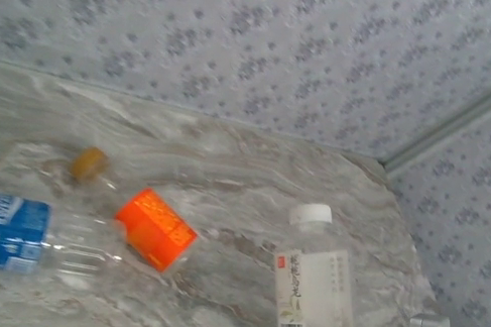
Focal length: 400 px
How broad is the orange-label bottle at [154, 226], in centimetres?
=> About 7.7 cm.
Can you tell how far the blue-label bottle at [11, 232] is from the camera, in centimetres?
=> The camera is 31.8 cm from the blue-label bottle at [11, 232].
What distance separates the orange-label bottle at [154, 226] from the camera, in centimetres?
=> Looks like 41.3 cm.
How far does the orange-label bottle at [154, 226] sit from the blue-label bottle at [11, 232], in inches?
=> Roughly 5.3 in.
